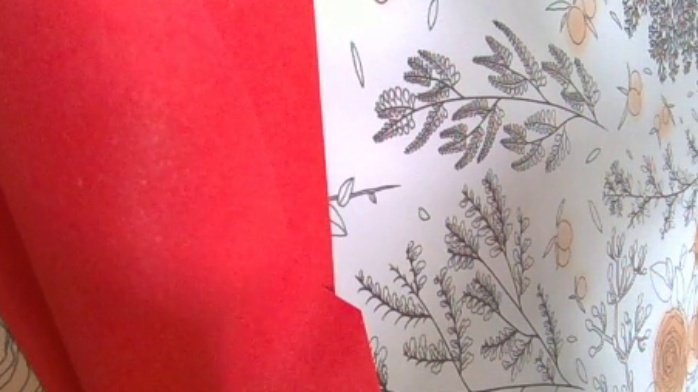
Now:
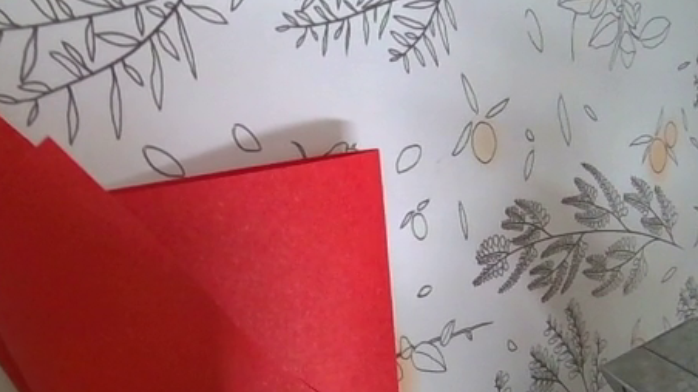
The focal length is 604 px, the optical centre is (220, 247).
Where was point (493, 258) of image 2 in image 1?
[396, 113]
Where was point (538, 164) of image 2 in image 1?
[443, 14]
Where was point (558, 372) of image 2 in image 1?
[478, 249]
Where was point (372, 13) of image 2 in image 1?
out of view
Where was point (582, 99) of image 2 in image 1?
out of view
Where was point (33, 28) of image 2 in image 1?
out of view
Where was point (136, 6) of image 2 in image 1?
out of view
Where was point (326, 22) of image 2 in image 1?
out of view
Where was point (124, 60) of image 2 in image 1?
out of view
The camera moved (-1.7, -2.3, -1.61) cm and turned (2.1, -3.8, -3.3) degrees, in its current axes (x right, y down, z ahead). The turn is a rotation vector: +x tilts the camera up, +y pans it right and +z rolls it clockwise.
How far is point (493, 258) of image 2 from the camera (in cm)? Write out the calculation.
Match in image 1: (396, 113)
Lens distortion: small
Without the rotation = (396, 113) rotated by (-2.1, 3.8, 3.3) degrees = (446, 145)
Disparity in y = 145 − 258 = -113 px
Pixels from centre = 145 − 247 = -102 px
Depth = (focal length × move down − pixels from centre × move ahead) / disparity = (604 × (-2.3) − (-102) × (-1.61)) / (-113) = (-1389.2 − 164.22) / (-113) = -1553.42 / (-113) = 13.7 cm
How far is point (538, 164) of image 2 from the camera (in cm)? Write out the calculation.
Match in image 1: (443, 14)
Lens distortion: small
Without the rotation = (443, 14) rotated by (-2.1, 3.8, 3.3) degrees = (499, 47)
Disparity in y = 47 − 164 = -117 px
Pixels from centre = 47 − 247 = -200 px
Depth = (focal length × move down − pixels from centre × move ahead) / disparity = (604 × (-2.3) − (-200) × (-1.61)) / (-117) = (-1389.2 − 322) / (-117) = -1711.2 / (-117) = 14.6 cm
